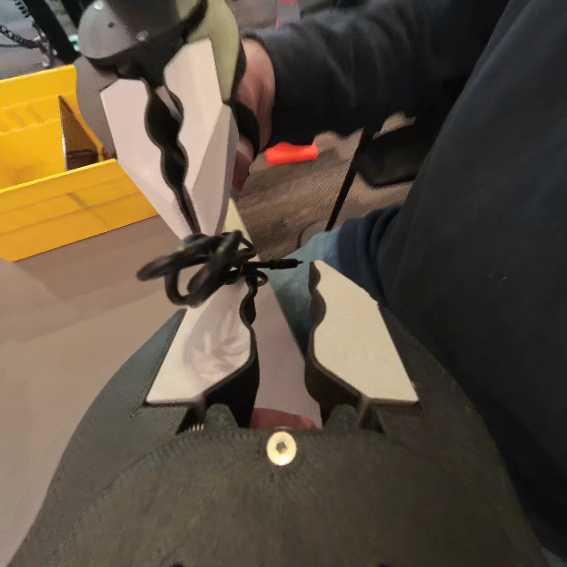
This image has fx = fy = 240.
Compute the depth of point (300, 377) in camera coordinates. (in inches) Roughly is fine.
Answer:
around 10 in
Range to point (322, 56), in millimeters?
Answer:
around 214 mm
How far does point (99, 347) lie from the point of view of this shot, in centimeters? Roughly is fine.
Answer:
around 27 cm
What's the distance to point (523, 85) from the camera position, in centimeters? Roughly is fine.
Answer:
around 16 cm
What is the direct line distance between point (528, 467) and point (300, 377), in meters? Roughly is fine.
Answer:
around 0.19 m
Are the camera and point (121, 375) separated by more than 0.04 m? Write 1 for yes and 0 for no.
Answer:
1
